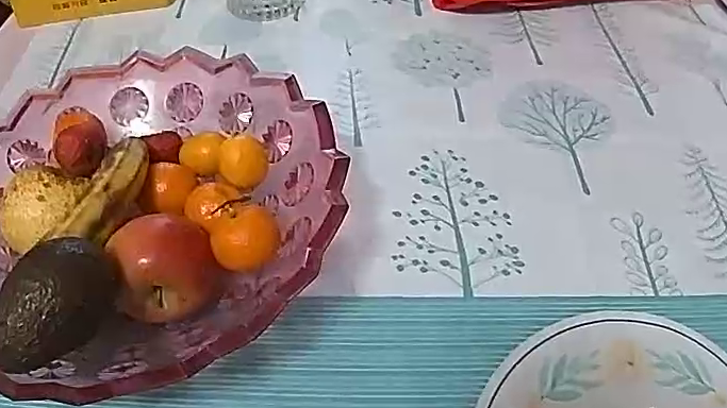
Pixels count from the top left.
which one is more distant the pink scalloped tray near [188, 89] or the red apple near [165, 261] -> The pink scalloped tray
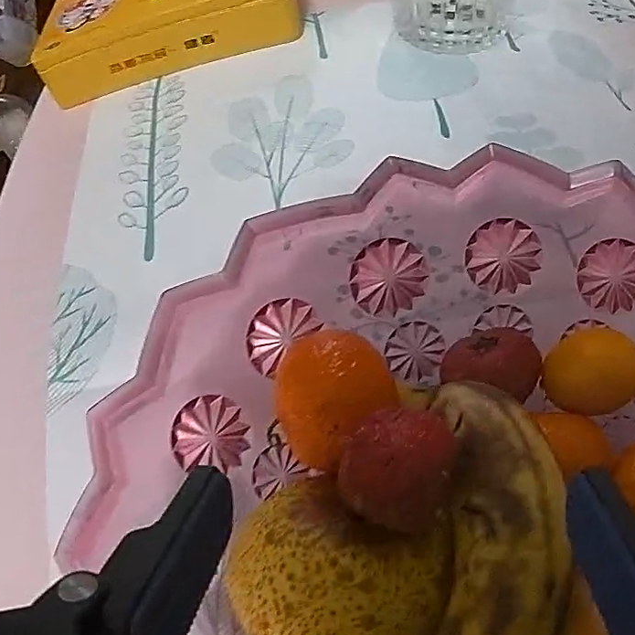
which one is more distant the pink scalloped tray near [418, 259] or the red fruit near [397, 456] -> The pink scalloped tray
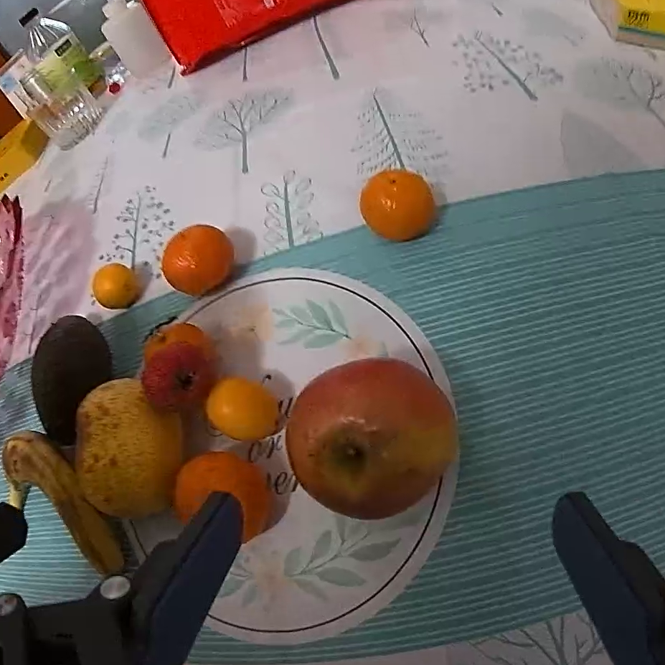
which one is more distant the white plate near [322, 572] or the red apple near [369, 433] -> The white plate
